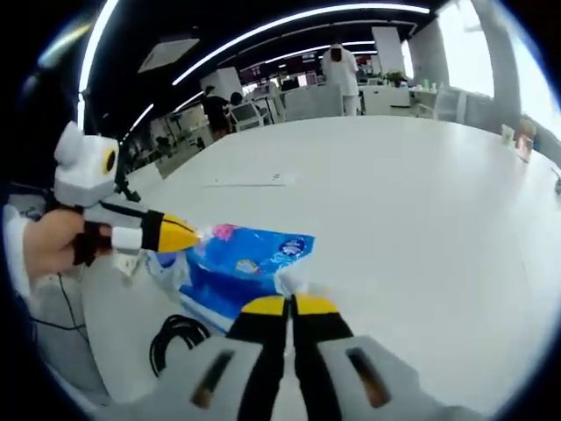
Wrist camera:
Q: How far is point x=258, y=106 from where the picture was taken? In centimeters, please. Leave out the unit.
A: 259.0
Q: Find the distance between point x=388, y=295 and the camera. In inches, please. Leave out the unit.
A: 6.2
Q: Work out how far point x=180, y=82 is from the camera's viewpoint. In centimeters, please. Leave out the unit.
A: 384.7
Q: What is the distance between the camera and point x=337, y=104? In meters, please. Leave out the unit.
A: 0.964
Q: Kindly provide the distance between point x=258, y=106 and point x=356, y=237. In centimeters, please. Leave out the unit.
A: 299.9
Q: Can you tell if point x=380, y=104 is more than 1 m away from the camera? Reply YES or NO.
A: YES.
